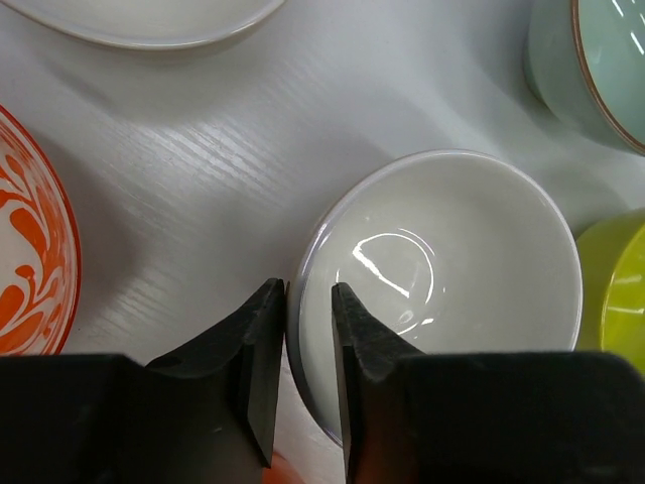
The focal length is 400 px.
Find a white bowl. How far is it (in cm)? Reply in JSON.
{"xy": [448, 242], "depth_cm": 17.5}
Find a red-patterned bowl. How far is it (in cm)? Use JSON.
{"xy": [38, 234], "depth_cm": 13.8}
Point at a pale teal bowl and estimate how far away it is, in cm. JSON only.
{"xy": [601, 29], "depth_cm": 19.4}
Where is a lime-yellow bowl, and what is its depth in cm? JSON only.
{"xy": [612, 246], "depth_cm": 18.3}
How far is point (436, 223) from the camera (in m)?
0.171
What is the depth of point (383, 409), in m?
0.047
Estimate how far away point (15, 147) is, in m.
0.111
